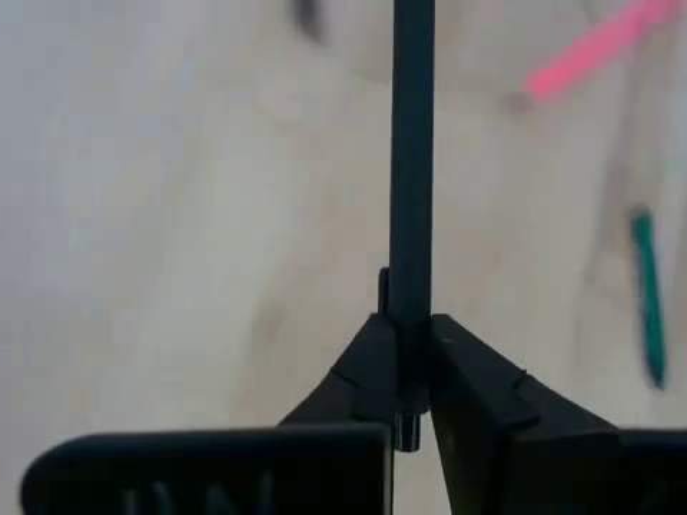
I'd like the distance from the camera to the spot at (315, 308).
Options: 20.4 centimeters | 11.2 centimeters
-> 20.4 centimeters
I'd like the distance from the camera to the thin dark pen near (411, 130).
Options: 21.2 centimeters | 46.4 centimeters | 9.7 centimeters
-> 9.7 centimeters
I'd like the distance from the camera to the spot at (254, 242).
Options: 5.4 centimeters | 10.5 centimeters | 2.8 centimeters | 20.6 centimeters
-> 20.6 centimeters
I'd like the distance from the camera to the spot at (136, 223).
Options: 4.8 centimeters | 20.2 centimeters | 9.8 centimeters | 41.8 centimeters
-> 20.2 centimeters
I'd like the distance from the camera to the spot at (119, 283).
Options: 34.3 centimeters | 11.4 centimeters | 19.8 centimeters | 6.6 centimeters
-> 19.8 centimeters
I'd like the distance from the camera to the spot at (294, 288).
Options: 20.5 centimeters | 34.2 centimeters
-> 20.5 centimeters
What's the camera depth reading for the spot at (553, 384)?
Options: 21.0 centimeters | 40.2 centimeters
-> 21.0 centimeters
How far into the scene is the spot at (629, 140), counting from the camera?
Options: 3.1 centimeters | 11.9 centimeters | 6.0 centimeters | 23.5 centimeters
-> 23.5 centimeters
